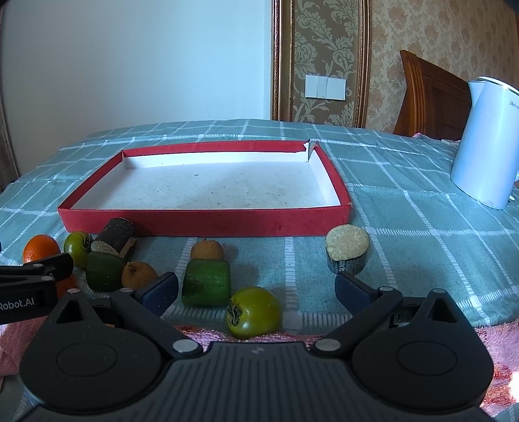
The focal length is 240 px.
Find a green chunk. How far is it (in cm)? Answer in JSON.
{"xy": [206, 286], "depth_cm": 14.8}
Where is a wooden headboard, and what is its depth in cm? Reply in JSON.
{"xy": [437, 104], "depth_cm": 84.3}
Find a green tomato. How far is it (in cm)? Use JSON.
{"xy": [255, 312], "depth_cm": 12.5}
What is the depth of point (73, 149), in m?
0.52
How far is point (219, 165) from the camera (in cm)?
35.6
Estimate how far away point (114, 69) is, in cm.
67.2
